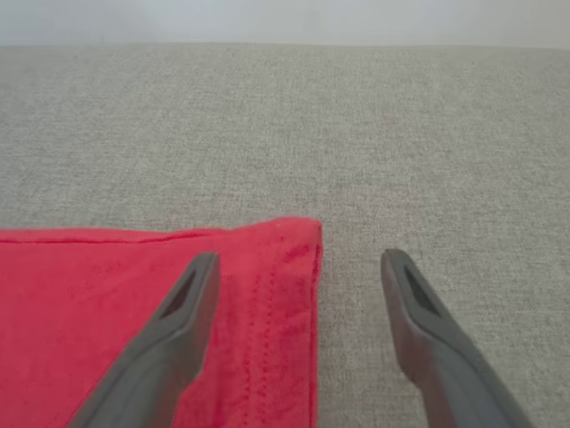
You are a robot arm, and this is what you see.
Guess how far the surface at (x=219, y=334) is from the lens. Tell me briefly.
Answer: Depth: 124 mm.
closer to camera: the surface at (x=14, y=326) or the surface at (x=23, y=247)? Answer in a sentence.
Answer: The surface at (x=14, y=326) is nearer.
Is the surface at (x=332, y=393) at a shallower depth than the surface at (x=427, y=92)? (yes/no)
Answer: Yes.
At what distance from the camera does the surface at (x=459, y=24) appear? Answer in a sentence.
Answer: It's 394 mm away.
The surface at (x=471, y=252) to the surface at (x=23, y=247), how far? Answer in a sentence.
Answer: It's about 164 mm.
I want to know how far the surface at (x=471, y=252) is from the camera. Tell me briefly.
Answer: Roughly 144 mm.
